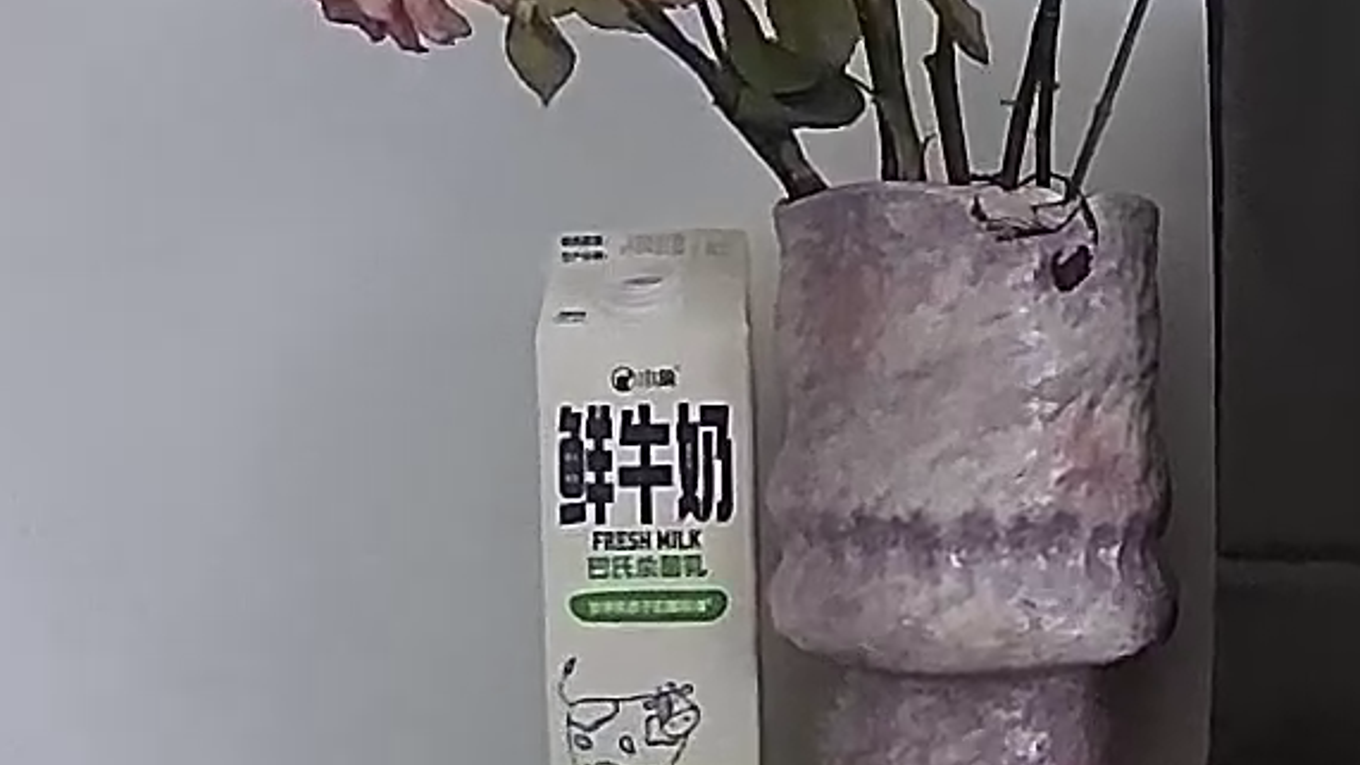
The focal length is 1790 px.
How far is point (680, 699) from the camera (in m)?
0.59
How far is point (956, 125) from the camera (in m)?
0.52
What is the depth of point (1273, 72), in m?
0.52
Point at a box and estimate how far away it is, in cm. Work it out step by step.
Position in the image: (644, 361)
Edges: (544, 574), (753, 569)
Apparent span = sqrt((753 - 544)^2 + (574 - 569)^2) = 209 px
True span ≈ 7.0 cm
Distance = focal length * true span / apparent span = 1790 * 7.0 / 209 = 60.0 cm
